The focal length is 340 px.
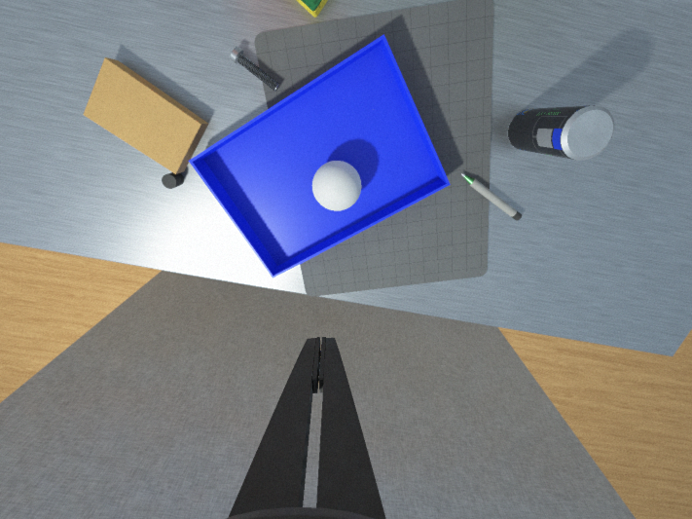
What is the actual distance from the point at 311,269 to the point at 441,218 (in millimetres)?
217

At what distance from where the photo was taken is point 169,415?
65.2 cm

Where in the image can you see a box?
(144, 116)

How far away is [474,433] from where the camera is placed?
75.4 cm

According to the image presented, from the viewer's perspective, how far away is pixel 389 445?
2.246 feet

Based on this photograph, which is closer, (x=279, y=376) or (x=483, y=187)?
(x=483, y=187)

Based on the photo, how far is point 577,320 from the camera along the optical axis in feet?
1.925

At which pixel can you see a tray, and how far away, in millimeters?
(315,133), 466 millimeters

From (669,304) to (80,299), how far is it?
1773 mm

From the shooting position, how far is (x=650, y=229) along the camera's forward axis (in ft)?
1.716

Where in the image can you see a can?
(563,130)

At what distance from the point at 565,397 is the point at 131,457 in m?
1.678

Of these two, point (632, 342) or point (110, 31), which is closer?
point (110, 31)

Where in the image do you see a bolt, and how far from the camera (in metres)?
[252,68], 0.427 metres

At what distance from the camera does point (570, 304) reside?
0.574 m

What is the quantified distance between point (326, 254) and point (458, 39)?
13.34 inches

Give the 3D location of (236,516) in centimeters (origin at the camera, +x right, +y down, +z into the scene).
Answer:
(-2.0, 4.7, 6.2)

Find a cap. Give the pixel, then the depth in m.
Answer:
(172, 180), 0.472 m

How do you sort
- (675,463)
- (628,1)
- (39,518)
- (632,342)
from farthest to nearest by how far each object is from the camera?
1. (675,463)
2. (632,342)
3. (39,518)
4. (628,1)

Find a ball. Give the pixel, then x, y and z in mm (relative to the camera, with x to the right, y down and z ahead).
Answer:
[337,185], at (-11, -93, 428)

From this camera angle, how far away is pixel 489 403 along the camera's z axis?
0.852m

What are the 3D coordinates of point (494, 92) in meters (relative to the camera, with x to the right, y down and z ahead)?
(0.198, -0.223, 0.451)

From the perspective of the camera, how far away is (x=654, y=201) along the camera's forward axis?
50.6 cm
